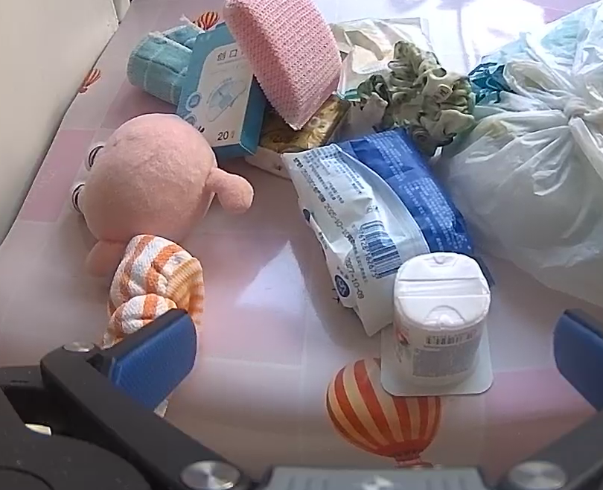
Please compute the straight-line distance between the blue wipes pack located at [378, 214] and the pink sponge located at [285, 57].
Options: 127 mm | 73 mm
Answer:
127 mm
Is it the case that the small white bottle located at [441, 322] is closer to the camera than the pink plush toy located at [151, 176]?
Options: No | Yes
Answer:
Yes
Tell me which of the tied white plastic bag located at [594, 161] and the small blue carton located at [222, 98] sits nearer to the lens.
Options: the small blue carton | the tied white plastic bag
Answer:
the tied white plastic bag
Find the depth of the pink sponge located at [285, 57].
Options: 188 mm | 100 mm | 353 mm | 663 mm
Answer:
353 mm
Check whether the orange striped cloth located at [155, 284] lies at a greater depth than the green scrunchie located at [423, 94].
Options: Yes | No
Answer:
No
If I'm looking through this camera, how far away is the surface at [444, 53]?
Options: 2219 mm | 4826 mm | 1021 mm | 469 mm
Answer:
469 mm
